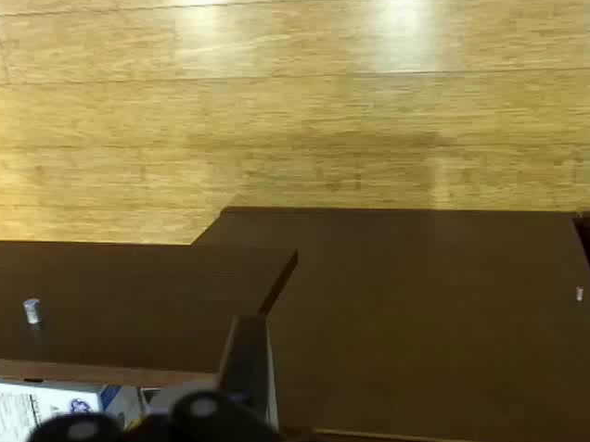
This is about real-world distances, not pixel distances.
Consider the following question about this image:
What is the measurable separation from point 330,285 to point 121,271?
489 millimetres

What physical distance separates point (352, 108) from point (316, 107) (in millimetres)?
72

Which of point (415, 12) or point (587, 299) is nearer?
point (587, 299)

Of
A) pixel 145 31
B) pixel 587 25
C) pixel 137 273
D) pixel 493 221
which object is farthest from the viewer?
pixel 145 31

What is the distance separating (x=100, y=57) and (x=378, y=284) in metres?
0.775

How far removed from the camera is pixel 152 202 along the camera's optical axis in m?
1.516

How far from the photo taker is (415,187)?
4.468 feet

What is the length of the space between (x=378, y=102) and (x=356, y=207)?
220 mm

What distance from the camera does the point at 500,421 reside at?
2.324 ft

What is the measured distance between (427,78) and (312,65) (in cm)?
22.0

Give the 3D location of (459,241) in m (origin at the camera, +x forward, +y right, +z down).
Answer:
(1.192, 0.291, 0.036)

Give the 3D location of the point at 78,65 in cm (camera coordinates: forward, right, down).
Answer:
(144.4, -44.4, -31.8)

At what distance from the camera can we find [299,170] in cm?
140.8

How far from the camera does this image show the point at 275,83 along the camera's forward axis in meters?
1.356

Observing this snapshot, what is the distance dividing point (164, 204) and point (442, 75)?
65.1 cm

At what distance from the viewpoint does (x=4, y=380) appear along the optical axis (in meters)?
0.560

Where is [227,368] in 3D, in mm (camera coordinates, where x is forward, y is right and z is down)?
(132, -13, 29)

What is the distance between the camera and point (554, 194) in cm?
130.1

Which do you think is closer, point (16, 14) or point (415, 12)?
point (415, 12)

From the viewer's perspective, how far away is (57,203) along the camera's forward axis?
1576mm

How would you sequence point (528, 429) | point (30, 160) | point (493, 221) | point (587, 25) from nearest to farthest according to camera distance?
point (528, 429)
point (587, 25)
point (493, 221)
point (30, 160)

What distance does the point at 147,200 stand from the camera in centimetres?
151.7

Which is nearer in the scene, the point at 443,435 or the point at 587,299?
the point at 443,435
